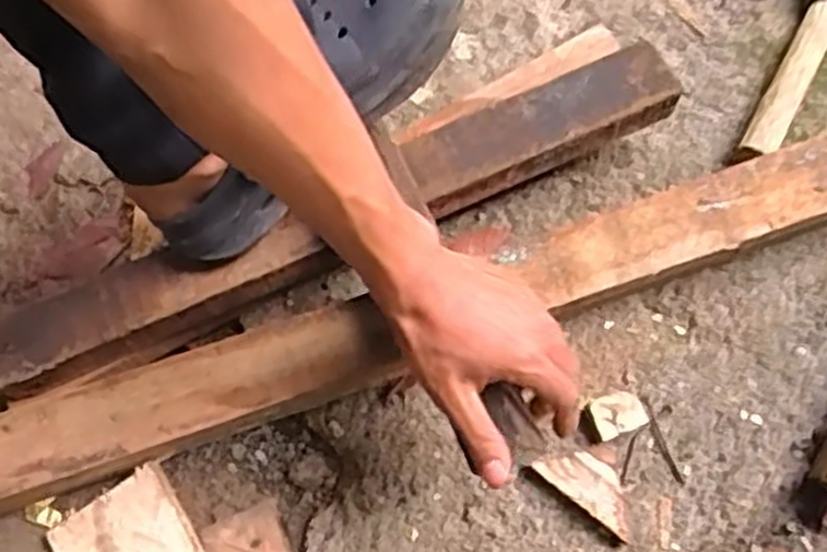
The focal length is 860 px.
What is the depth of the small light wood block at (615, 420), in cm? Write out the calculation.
Edges: (586, 427), (645, 405)
Real size: about 4.7 cm
Size in pixels = sqrt((645 - 586)^2 + (427 - 405)^2) = 63 px
Distance from the camera = focal length * real size / size in pixels = 860 * 4.7 / 63 = 64.2 cm
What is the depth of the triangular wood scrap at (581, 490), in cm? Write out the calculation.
Edges: (533, 461), (630, 539)
Real size: about 9.1 cm
Size in pixels = sqrt((630 - 533)^2 + (539 - 461)^2) = 124 px
Distance from the camera = focal length * real size / size in pixels = 860 * 9.1 / 124 = 63.1 cm
